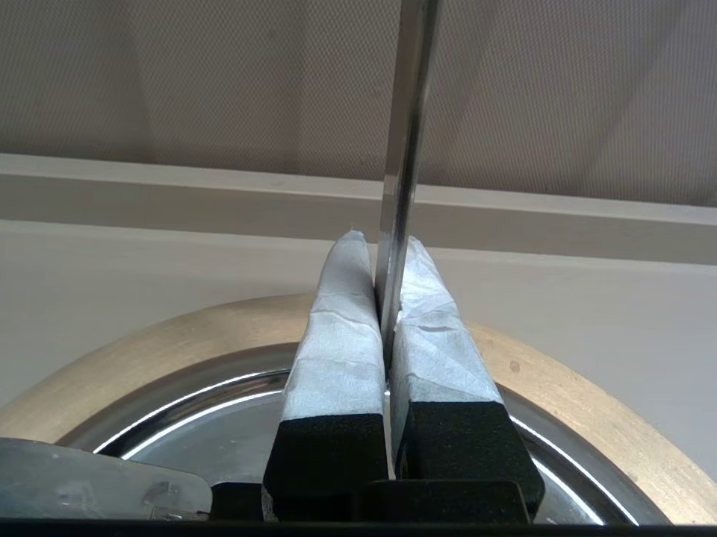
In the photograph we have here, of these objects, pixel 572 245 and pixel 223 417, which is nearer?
pixel 223 417

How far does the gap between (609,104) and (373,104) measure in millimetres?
116

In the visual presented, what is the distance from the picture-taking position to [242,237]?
0.26 metres

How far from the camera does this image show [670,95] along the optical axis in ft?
0.80

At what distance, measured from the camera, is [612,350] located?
23.8 cm

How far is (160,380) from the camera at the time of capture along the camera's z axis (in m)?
0.19

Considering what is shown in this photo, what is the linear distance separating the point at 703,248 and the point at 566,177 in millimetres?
87

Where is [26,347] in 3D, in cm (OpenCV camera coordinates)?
(-14.2, 3.4, 19.7)

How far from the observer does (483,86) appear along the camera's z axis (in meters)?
0.23

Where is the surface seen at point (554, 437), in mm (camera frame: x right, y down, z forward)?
(76, 66, 190)

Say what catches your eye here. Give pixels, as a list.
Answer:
- thin hook-tipped ladle handle (405,135)
- bronze-toned rim ring (609,432)

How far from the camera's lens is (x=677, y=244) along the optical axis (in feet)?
0.91

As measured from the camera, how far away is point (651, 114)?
249mm

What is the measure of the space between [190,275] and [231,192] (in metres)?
0.05

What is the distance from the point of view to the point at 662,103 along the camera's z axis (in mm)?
245

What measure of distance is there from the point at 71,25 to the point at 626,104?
26.2 centimetres

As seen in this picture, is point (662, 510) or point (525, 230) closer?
point (662, 510)
